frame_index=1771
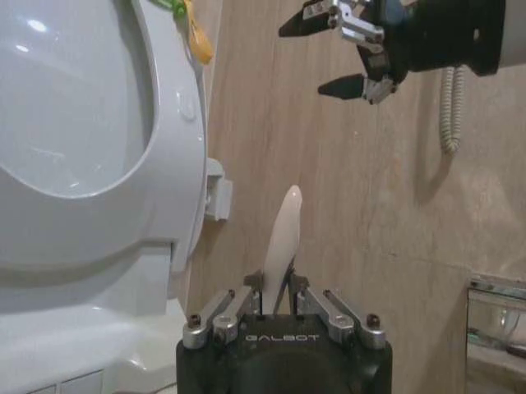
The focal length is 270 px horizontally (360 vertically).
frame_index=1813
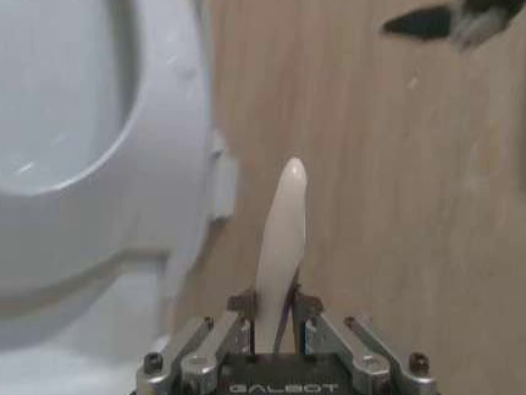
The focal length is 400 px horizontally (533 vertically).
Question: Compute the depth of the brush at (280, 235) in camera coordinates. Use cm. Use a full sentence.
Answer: The distance between the lens and the brush at (280, 235) is 18.8 cm.

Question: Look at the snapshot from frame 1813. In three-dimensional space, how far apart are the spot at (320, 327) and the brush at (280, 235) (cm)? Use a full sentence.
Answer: A straight line from the spot at (320, 327) to the brush at (280, 235) would be 4.0 cm long.

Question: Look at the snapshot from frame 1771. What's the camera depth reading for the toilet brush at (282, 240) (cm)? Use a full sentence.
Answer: Along the camera's viewing axis, the toilet brush at (282, 240) is 18.5 cm out.

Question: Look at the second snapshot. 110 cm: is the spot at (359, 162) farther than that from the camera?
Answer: no

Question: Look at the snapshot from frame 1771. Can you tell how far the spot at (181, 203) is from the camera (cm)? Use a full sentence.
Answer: From where the picture was taken, the spot at (181, 203) is about 40.8 cm away.

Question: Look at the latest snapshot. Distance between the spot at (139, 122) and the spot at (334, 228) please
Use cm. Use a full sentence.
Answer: The 3D distance between the spot at (139, 122) and the spot at (334, 228) comes to 41.5 cm.

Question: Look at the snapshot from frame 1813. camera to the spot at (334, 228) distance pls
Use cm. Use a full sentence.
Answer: The distance from the camera to the spot at (334, 228) comes out to 69.7 cm.

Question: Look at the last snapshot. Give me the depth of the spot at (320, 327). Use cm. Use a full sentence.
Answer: The camera depth at the spot at (320, 327) is 16.2 cm.

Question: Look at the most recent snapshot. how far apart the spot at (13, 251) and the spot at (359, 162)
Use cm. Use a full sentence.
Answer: The distance separating the spot at (13, 251) and the spot at (359, 162) is roughly 52.6 cm.

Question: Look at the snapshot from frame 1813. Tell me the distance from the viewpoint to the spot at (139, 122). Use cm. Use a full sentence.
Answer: The picture puts the spot at (139, 122) at a depth of 37.4 cm.

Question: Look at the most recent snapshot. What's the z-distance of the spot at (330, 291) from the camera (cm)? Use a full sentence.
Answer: Along the camera's viewing axis, the spot at (330, 291) is 69.6 cm out.

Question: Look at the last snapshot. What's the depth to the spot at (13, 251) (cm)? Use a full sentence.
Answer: From the lens, the spot at (13, 251) is about 30.8 cm away.

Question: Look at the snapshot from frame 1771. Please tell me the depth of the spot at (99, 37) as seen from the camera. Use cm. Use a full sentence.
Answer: From the lens, the spot at (99, 37) is about 39.9 cm away.

